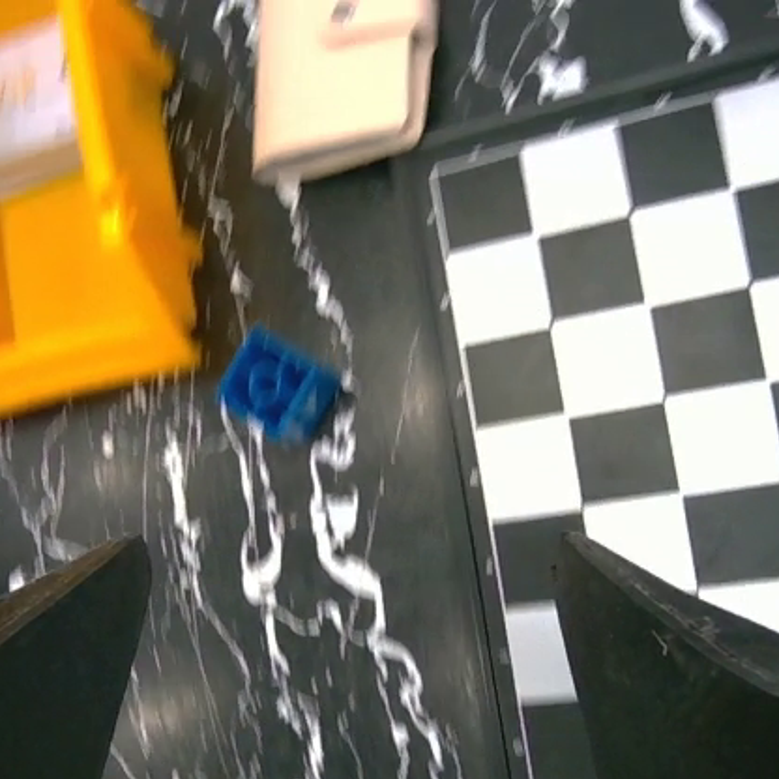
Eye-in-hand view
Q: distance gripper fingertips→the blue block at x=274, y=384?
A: 6.3 inches
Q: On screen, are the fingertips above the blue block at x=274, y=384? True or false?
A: false
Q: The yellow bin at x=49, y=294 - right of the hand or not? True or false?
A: false
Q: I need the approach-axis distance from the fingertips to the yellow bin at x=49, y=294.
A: 8.5 inches
